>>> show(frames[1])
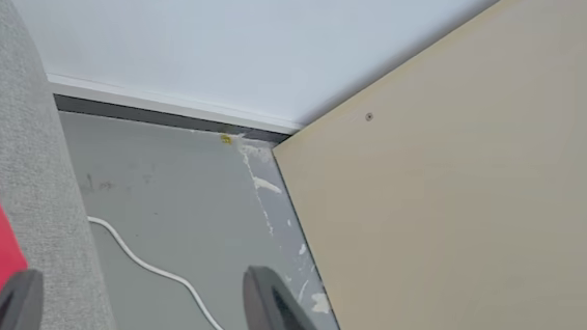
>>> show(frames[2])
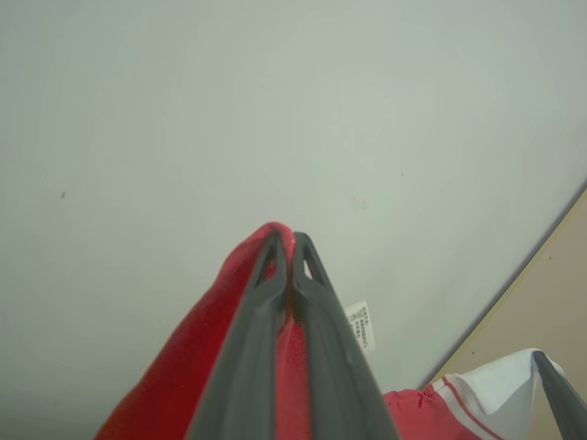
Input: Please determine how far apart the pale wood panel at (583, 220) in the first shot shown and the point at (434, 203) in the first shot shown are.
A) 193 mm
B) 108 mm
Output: A)
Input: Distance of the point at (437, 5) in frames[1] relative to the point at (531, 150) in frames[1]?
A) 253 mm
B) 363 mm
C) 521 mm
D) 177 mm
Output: A)
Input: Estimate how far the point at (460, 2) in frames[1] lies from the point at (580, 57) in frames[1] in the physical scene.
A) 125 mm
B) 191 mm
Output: B)
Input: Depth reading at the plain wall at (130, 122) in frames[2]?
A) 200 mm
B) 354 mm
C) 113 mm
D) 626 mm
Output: B)
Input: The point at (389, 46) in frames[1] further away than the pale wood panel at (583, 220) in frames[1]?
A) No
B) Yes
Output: B)
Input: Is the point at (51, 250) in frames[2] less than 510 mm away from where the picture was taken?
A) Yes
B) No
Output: A)
